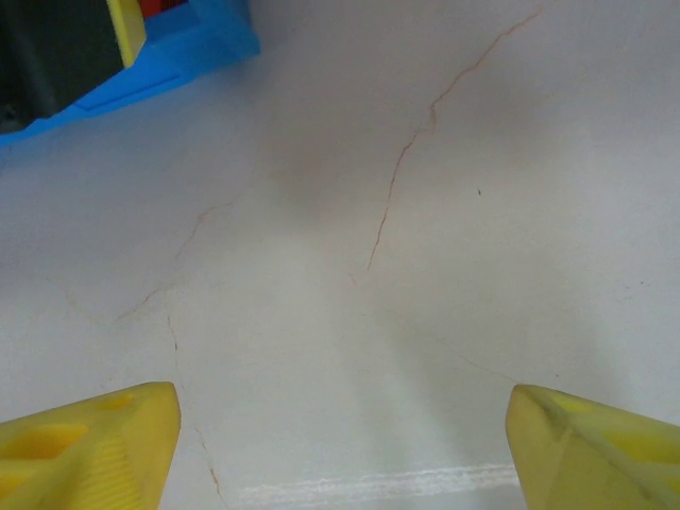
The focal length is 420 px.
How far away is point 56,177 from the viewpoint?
0.27 metres

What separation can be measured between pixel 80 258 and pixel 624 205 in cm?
30.2

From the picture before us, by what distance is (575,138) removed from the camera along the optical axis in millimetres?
187

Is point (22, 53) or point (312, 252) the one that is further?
point (312, 252)

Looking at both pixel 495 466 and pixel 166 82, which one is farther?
pixel 166 82

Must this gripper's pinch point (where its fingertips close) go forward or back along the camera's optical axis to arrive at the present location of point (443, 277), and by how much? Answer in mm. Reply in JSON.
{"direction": "forward", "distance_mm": 107}

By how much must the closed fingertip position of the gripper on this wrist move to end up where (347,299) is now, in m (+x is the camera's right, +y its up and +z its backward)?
(0.004, 0.011, -0.119)

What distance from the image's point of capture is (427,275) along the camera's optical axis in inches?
7.98

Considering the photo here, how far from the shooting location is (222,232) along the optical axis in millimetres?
236

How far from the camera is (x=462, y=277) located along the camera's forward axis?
198 mm

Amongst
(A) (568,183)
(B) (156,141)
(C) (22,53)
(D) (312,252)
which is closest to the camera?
(C) (22,53)

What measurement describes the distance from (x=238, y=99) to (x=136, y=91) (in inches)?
2.25

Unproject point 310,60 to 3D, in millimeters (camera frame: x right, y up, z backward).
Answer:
(-15, 106, -226)

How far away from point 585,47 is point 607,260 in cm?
9.8

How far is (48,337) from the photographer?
0.27 m

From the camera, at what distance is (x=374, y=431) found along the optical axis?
8.10 inches

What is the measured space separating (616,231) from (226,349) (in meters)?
0.20

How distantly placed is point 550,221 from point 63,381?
29.7 cm

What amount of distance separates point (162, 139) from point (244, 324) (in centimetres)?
12.3

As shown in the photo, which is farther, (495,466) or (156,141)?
(156,141)

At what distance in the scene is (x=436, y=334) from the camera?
0.20 meters

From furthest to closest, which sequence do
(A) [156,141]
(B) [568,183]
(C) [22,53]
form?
(A) [156,141]
(B) [568,183]
(C) [22,53]

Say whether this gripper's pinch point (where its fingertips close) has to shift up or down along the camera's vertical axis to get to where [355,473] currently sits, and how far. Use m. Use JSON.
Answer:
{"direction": "down", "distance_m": 0.075}

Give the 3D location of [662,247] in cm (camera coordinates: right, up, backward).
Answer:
(13.8, 0.3, -17.6)

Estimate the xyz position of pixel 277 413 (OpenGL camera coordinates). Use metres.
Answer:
(-0.032, -0.084, -0.220)

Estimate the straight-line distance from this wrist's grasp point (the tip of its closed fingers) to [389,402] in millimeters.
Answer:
119

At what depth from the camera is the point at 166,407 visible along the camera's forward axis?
0.290 ft
